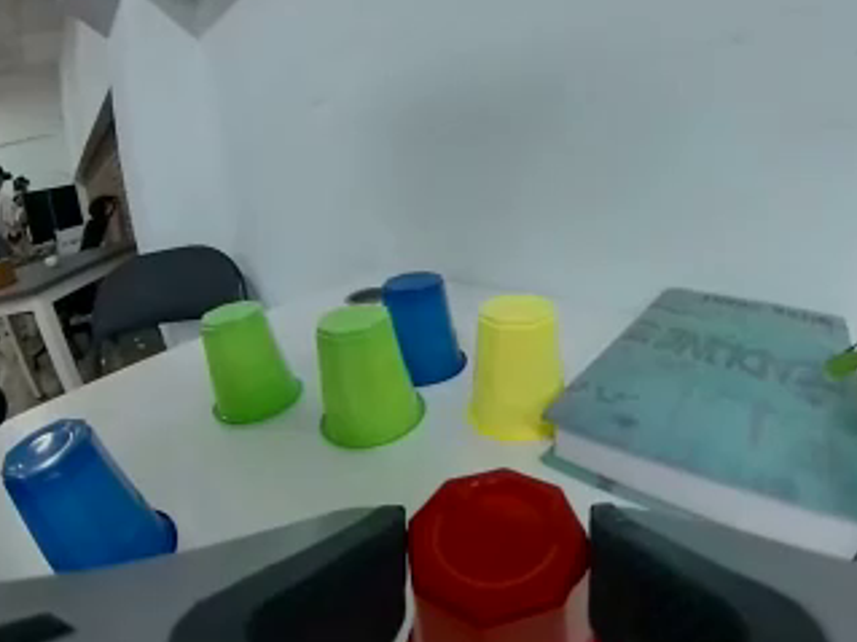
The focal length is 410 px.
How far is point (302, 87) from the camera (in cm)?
62.1
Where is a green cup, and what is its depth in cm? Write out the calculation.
Location: (374, 404)
Endpoints: (320, 379), (405, 373)
Apparent size = √((405 - 320)² + (379 - 373)²) = 85 px
Real size ≈ 5.3 cm
Depth = focal length · real size / apparent size = 410 · 5.3 / 85 = 25.6 cm
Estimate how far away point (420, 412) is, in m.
0.274
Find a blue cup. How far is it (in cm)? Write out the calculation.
Location: (415, 299)
Endpoints: (407, 275), (442, 379)
Apparent size = √((442 - 407)² + (379 - 275)²) = 110 px
Real size ≈ 8.5 cm
Depth = focal length · real size / apparent size = 410 · 8.5 / 110 = 31.7 cm
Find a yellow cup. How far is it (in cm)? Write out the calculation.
Location: (517, 366)
Endpoints: (474, 363), (559, 372)
Apparent size = √((559 - 474)² + (372 - 363)²) = 85 px
Real size ≈ 5.2 cm
Depth = focal length · real size / apparent size = 410 · 5.2 / 85 = 25.1 cm
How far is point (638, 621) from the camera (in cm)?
8.0
